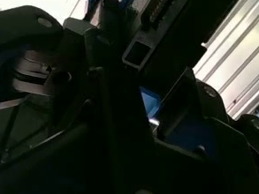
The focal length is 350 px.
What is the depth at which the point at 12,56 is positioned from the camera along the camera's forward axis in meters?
0.096

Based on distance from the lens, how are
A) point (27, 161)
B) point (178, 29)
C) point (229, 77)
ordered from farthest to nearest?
point (229, 77) > point (178, 29) > point (27, 161)

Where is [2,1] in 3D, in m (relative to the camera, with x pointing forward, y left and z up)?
(0.521, 0.197, 0.148)

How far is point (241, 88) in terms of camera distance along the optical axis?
641 millimetres

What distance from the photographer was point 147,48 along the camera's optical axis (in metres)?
0.116

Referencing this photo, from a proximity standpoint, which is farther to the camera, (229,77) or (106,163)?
(229,77)

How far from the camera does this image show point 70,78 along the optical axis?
0.371 feet

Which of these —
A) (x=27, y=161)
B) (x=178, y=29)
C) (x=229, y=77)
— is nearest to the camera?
(x=27, y=161)

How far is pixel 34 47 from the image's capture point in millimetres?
99

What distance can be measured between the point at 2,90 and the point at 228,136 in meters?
0.066

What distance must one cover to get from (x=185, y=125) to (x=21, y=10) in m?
0.064

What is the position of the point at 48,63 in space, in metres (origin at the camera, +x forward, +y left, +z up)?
(0.106, 0.025, 0.010)

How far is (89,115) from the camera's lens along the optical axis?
0.090m

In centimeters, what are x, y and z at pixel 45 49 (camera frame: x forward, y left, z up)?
(10.2, 2.5, 1.4)

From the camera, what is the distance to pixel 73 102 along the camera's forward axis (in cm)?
10.2

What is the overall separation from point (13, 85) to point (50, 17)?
24 millimetres

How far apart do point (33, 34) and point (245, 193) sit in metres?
0.069

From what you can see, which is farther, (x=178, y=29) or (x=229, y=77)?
(x=229, y=77)

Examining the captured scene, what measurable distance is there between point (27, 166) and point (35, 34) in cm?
4.4

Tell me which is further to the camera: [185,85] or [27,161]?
[185,85]

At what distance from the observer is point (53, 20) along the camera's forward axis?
0.110 m

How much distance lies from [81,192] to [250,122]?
0.075 metres

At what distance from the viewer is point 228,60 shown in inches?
23.74
